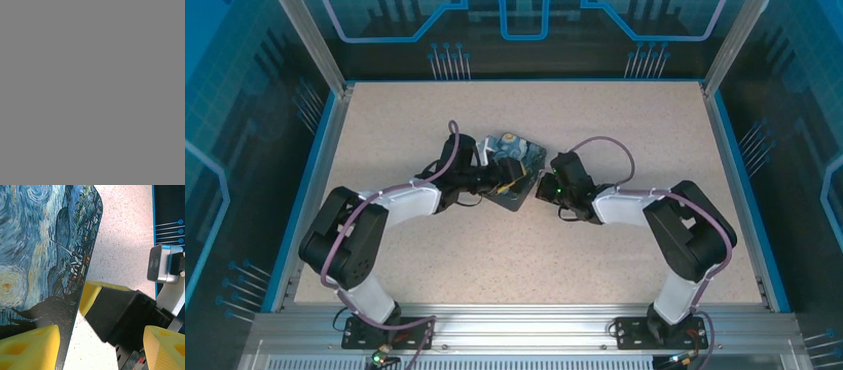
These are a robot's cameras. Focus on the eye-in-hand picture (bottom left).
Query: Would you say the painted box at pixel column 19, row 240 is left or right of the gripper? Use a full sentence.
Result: The painted box at pixel column 19, row 240 lies to the gripper's left.
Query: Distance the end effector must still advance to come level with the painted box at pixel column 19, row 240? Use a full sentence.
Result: The gripper's remaining advance to be level with the painted box at pixel column 19, row 240 is 1.6 cm.
